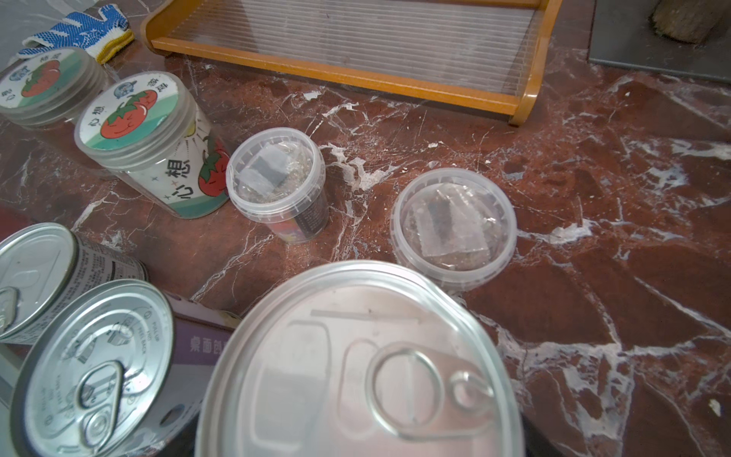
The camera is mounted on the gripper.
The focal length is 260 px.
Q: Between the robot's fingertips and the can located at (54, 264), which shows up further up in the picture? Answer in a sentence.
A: In the picture, the can located at (54, 264) appears further up.
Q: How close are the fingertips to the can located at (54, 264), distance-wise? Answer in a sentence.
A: From the fingertips, the distance to the can located at (54, 264) comes to 21.7 cm.
